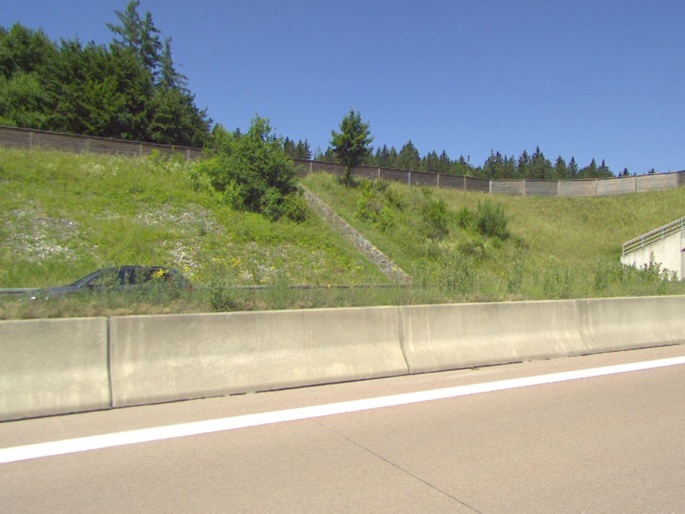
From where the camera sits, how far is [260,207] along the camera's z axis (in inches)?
1549

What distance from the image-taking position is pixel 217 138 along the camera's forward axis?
43428 millimetres

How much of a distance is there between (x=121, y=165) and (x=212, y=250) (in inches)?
476

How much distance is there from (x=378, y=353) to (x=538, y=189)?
212 feet

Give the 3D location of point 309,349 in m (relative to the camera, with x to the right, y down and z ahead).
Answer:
(-0.39, 1.03, 6.61)

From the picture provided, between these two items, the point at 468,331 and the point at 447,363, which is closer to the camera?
the point at 447,363

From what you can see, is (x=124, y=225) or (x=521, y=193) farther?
(x=521, y=193)

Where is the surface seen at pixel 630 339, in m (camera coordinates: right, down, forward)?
(4.81, 1.33, 9.57)

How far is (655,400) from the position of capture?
6032 millimetres

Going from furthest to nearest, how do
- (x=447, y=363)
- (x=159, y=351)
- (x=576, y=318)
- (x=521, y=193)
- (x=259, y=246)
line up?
(x=521, y=193), (x=259, y=246), (x=576, y=318), (x=447, y=363), (x=159, y=351)

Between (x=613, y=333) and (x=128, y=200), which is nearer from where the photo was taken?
(x=613, y=333)

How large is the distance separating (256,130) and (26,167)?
15074 millimetres

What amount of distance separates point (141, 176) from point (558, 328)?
3544 cm

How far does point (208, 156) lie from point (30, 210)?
544 inches

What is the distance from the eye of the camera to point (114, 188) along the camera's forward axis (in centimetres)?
3683

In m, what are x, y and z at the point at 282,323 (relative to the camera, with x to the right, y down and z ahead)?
(-0.68, 0.72, 6.34)

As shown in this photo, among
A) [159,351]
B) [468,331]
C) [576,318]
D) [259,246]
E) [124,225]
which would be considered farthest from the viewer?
[259,246]

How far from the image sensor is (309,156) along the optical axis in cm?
5478

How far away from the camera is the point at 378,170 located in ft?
194

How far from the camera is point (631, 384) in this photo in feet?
21.9

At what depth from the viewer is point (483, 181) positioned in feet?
220

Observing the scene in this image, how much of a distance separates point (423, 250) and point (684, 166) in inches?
1540

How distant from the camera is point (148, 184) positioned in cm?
3841
